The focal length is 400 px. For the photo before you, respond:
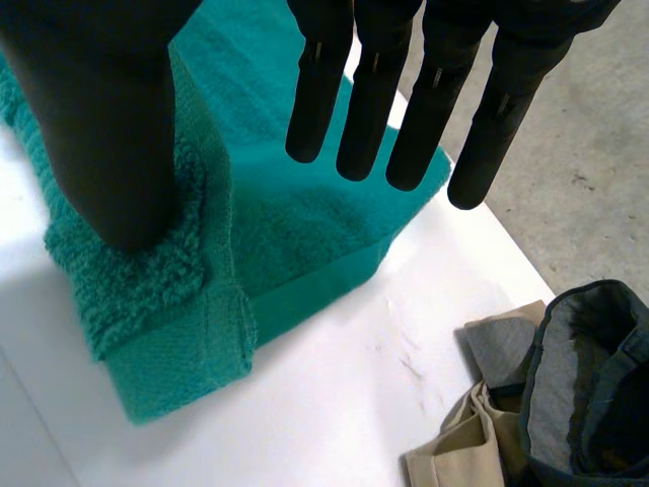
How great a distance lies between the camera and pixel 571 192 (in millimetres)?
491

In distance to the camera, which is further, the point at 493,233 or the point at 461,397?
the point at 493,233

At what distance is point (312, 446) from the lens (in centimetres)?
16.5

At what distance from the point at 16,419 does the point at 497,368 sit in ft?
0.779

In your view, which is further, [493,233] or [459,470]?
[493,233]

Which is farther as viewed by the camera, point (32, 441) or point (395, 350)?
point (395, 350)

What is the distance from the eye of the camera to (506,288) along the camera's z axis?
0.405 metres

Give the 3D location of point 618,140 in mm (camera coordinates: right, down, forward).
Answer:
(340, -114, 453)

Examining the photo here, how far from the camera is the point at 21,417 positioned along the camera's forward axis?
11.6 cm

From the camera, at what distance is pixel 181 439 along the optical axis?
5.41 inches

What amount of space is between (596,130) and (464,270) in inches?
10.67

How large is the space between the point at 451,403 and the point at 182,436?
0.159 meters

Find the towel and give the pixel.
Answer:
[293,232]

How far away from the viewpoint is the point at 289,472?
15.5 cm

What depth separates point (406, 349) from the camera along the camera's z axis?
0.233 meters

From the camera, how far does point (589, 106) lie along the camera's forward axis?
1.506ft

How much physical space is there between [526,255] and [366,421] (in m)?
0.437

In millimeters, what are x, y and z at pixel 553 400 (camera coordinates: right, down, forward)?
(120, 83, 205)
